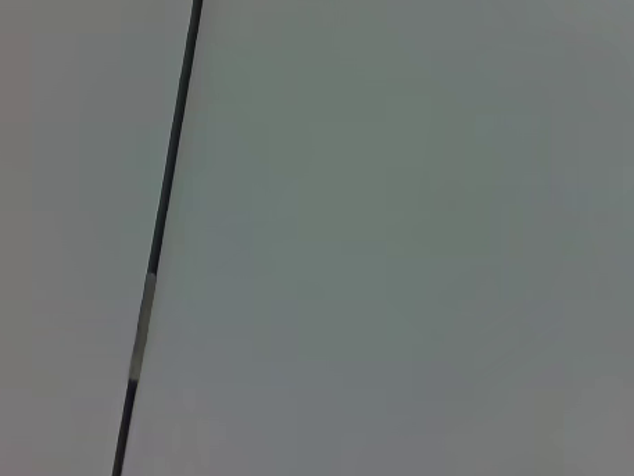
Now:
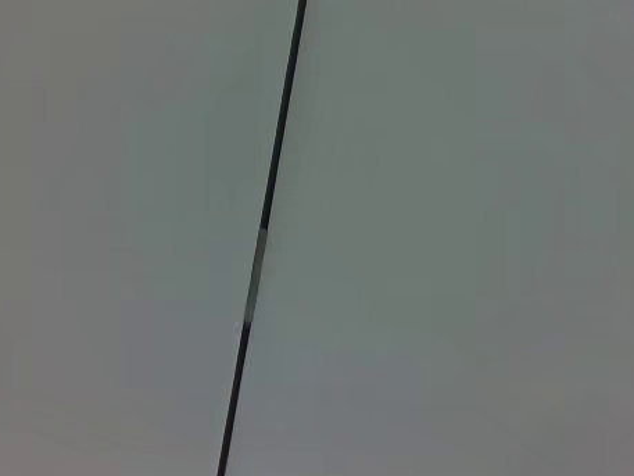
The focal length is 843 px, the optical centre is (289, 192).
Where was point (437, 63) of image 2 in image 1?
[357, 72]
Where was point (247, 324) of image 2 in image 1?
[133, 381]
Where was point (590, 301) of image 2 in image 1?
[527, 345]
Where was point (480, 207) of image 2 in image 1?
[406, 239]
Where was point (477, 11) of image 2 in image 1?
[402, 14]
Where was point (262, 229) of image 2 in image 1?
[151, 274]
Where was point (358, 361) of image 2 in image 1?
[266, 422]
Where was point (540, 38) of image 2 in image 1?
[471, 45]
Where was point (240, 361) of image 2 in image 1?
[124, 427]
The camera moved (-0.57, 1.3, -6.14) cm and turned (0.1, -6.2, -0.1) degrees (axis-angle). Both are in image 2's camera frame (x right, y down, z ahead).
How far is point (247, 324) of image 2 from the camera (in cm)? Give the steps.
Match in image 1: (133, 381)
Lens distortion: small
Corrected for the turn = (133, 381) rotated by (-0.1, 6.2, 0.1) degrees = (225, 380)
Parallax in y = 380 - 324 = 56 px
Pixels from centre = 380 - 192 = 188 px
Depth = (focal length × move down - pixels from centre × move ahead) / parallax = (843 × 1.3 - 188 × (-6.14)) / 56 = (1095.9 - (-1154.32)) / 56 = 2250.22 / 56 = 40.2 cm
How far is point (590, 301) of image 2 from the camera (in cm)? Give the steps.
Match in image 1: (527, 345)
Lens distortion: small
Corrected for the turn = (527, 345) rotated by (-0.1, 6.2, 0.1) degrees = (629, 353)
Parallax in y = 353 - 301 = 52 px
Pixels from centre = 353 - 192 = 161 px
Depth = (focal length × move down - pixels from centre × move ahead) / parallax = (843 × 1.3 - 161 × (-6.14)) / 52 = (1095.9 - (-988.54)) / 52 = 2084.44 / 52 = 40.1 cm
